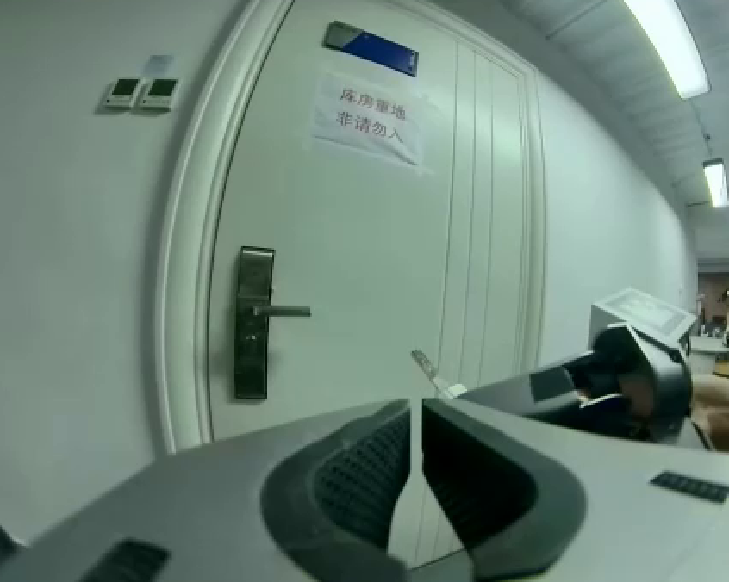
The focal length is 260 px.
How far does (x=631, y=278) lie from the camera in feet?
3.649

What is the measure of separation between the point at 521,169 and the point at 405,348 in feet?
2.578

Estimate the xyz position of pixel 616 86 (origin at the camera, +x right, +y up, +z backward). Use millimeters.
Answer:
(1730, 1475, -990)

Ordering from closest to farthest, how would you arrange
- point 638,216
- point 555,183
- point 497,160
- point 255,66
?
point 255,66 → point 497,160 → point 555,183 → point 638,216

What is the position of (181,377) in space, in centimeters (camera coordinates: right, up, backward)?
(-41.6, -19.7, -53.6)

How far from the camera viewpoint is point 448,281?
732 millimetres

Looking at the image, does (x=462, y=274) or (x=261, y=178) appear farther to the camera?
(x=462, y=274)

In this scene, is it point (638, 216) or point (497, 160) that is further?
point (638, 216)

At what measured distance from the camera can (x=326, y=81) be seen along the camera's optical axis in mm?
599

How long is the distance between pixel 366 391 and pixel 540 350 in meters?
0.669

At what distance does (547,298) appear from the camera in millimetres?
845

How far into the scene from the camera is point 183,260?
0.530 m

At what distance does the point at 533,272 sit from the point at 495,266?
0.192m

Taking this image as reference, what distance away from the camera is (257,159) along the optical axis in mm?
573

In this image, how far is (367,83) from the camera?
62.9 centimetres

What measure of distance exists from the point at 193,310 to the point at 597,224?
165.2cm

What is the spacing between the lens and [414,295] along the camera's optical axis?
702 mm

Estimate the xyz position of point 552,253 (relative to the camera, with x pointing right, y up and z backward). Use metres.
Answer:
(0.735, 0.142, -0.851)

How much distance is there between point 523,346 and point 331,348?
686 mm

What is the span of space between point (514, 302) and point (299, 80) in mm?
964

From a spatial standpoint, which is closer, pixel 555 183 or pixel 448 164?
pixel 448 164

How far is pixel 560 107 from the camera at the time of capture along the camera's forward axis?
897mm

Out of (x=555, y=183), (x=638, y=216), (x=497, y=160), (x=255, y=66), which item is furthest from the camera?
(x=638, y=216)
